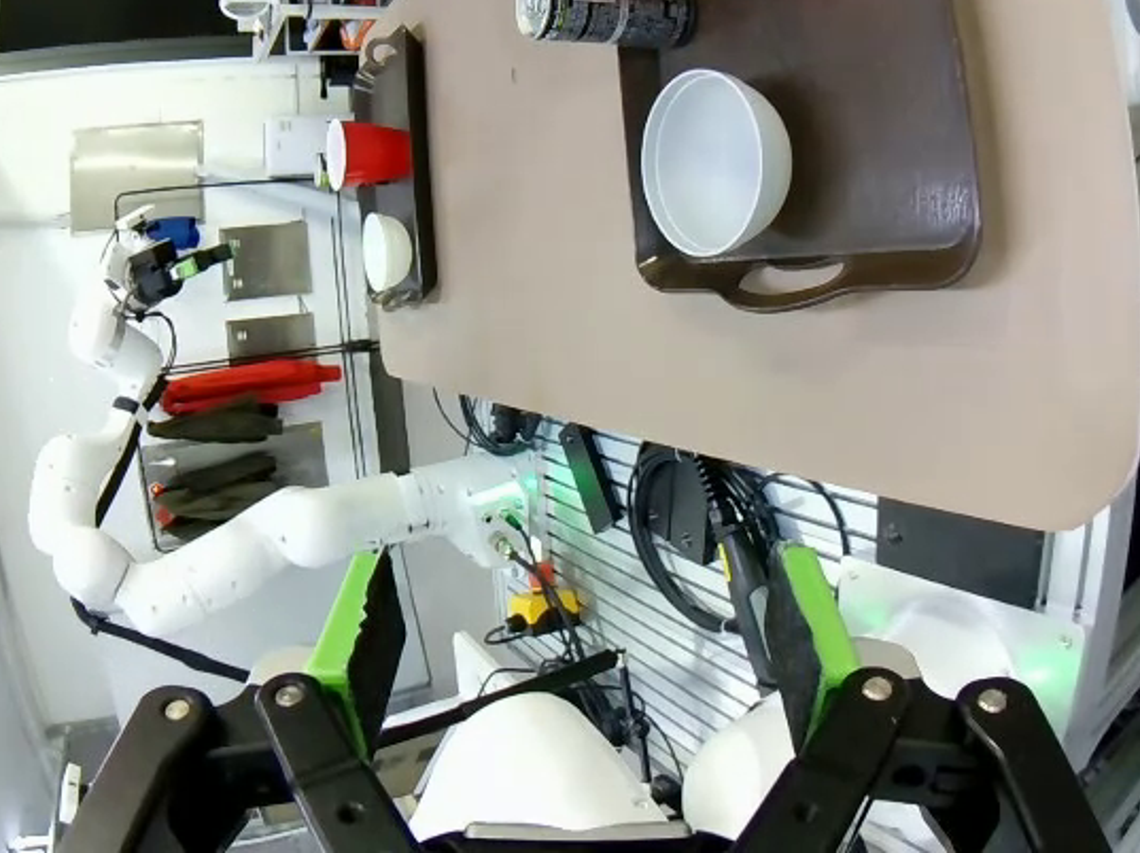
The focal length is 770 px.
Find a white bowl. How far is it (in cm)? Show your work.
Position in the image: (716, 141)
Opposite edges: (716, 73), (716, 255)
Span in pixels = 255 - 73 = 182 px
True span ~ 11.3 cm
Depth = focal length * true span / span in pixels = 770 * 11.3 / 182 = 47.8 cm
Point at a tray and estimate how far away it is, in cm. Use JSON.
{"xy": [843, 35], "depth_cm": 40.0}
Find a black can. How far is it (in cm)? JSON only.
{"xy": [574, 5], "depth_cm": 45.5}
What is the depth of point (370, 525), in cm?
109.1
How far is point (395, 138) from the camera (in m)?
1.005
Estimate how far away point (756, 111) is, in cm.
40.8
